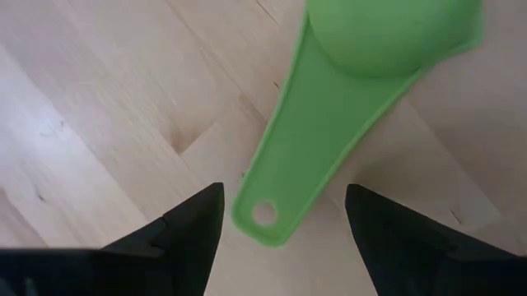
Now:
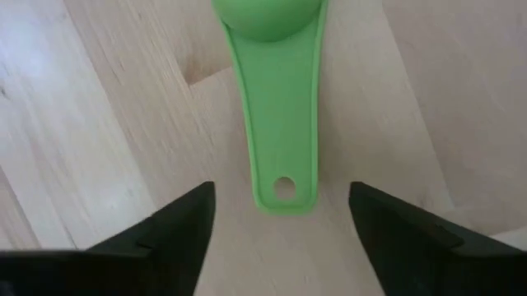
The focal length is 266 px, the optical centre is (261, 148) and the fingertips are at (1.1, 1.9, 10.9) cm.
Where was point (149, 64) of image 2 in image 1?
[140, 145]
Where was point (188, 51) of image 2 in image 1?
[169, 124]
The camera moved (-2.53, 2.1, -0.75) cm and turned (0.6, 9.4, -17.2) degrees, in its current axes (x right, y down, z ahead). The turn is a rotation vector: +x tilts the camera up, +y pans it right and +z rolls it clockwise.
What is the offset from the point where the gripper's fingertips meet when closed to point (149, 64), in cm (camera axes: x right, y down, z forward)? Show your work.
In image 1: (140, 145)
Lens distortion: small
Without the rotation = (140, 145) rotated by (-0.6, -9.4, 17.2) degrees = (90, 102)
Shift in x = 90 - 149 = -59 px
Pixels from centre = 90 - 261 = -171 px
Depth = (focal length · move right - pixels from centre · move ahead) / shift = (266 · (-2.53) - (-171) · (-0.75)) / (-59) = (-672.98 - 128.25) / (-59) = -801.23 / (-59) = 13.6 cm
Right of the camera = (x - centre x) · depth / focal length = (149 - 261) · 13.6 / 266 = -5.7 cm
Down from the camera = (y - centre y) · depth / focal length = (64 - 148) · 13.6 / 266 = -4.3 cm
Offset = (right, down, depth) - fingertips = (-5.7, -4.3, 13.6) - (1.1, 1.9, 10.9) = (-6.8, -6.2, 2.7) cm
Is that point where the fingertips would close? no
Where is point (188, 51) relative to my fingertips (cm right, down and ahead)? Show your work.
In image 1: (169, 124)
Lens distortion: small
Without the rotation = (169, 124) rotated by (-0.6, -9.4, 17.2) degrees = (130, 90)
Shift in x = 130 - 188 = -58 px
Pixels from centre = 130 - 261 = -131 px
Depth = (focal length · move right - pixels from centre · move ahead) / shift = (266 · (-2.53) - (-131) · (-0.75)) / (-58) = (-672.98 - 98.25) / (-58) = -771.23 / (-58) = 13.3 cm
Right of the camera = (x - centre x) · depth / focal length = (188 - 261) · 13.3 / 266 = -3.7 cm
Down from the camera = (y - centre y) · depth / focal length = (51 - 148) · 13.3 / 266 = -4.9 cm
Offset = (right, down, depth) - fingertips = (-3.7, -4.9, 13.3) - (1.1, 1.9, 10.9) = (-4.8, -6.8, 2.4) cm
Is that point where the fingertips would close? no
